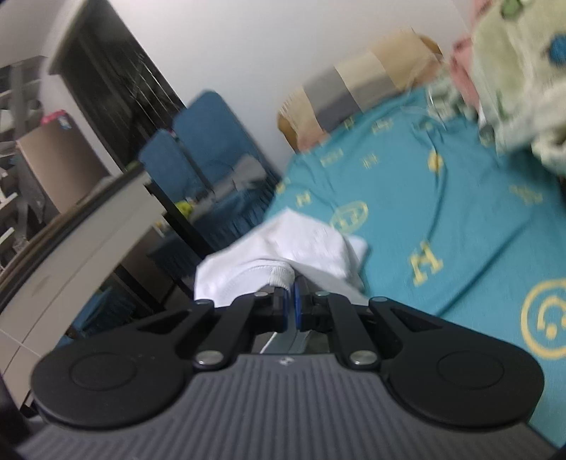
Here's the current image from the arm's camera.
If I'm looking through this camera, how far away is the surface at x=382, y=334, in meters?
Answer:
About 0.074 m from the camera.
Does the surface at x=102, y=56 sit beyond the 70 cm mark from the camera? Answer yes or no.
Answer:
yes
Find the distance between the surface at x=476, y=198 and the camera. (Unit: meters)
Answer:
Roughly 0.299 m from the viewpoint.
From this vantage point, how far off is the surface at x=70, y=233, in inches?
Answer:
Somewhere near 20.7 in.
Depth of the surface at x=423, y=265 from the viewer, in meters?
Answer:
0.278 m, roughly.
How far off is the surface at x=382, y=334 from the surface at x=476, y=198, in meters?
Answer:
Straight line: 0.331 m.
